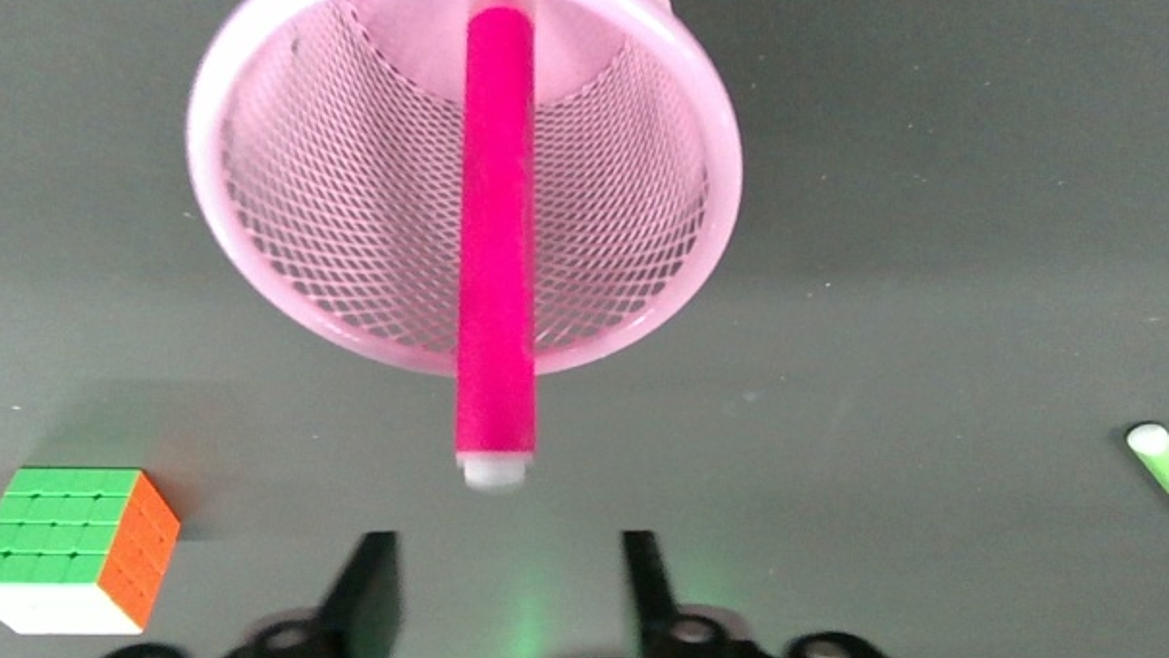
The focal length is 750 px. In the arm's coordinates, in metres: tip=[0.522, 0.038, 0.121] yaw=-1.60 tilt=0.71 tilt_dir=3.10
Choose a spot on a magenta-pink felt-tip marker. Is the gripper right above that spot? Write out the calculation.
Magenta-pink felt-tip marker: at (496, 255)
Where the gripper would land: (526, 229)
Offset right in the image ≈ 0.000 m
Offset up in the image ≈ 0.073 m (as if seen from straight overhead; perspective puts the point's pixel below the landing spot)
Image right, in the arm's axes = (cos(yaw), sin(yaw)) = (cos(-1.60), sin(-1.60)) = (-0.029, -1.000)
Image up, in the arm's axes = (-sin(yaw), cos(yaw)) = (1.000, -0.029)
Move = offset right × image right + offset up × image up = 0.000 × (-0.029, -1.000) + 0.073 × (1.000, -0.029) = (0.073, -0.002) m
New position = tip + move = (0.522, 0.038) + (0.073, -0.002) = (0.595, 0.036) m
Length of the move = √(0.073² + (-0.002)²) = 0.073 m
Lined up (within 0.02 m)? 0.073 ≥ 0.02, so no
